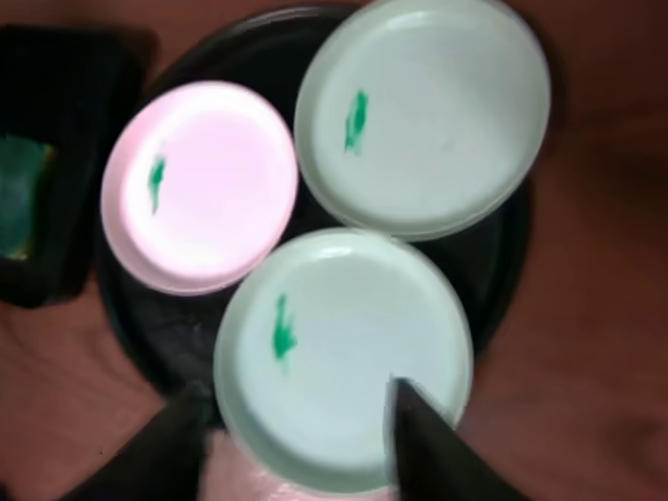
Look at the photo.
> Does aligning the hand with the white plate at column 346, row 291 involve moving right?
Yes
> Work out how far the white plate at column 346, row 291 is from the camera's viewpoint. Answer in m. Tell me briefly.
Looking through the camera, the white plate at column 346, row 291 is about 0.373 meters away.
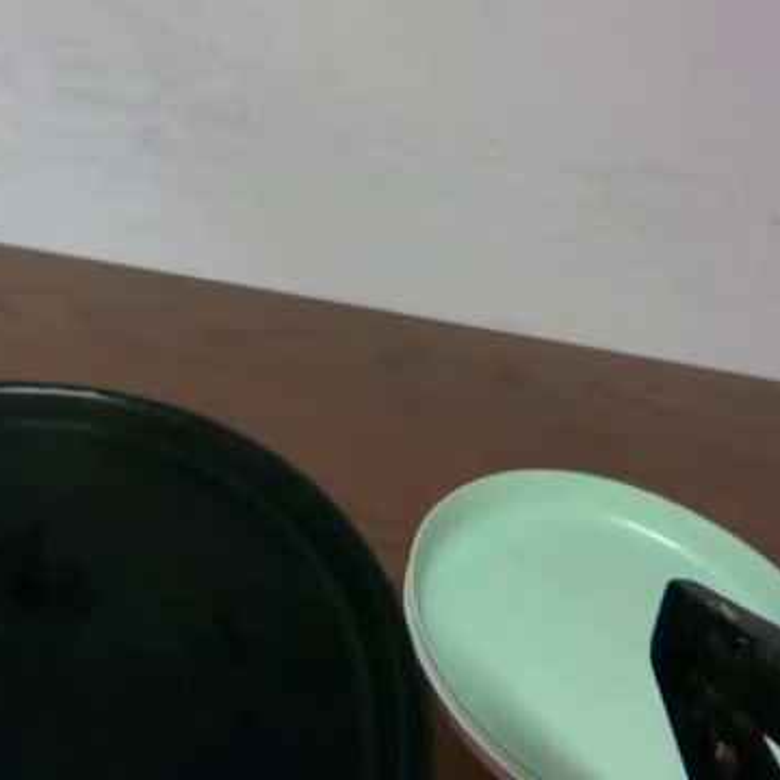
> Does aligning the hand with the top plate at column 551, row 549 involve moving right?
Yes
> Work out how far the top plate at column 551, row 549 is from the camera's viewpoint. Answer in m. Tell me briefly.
Looking through the camera, the top plate at column 551, row 549 is about 0.341 meters away.
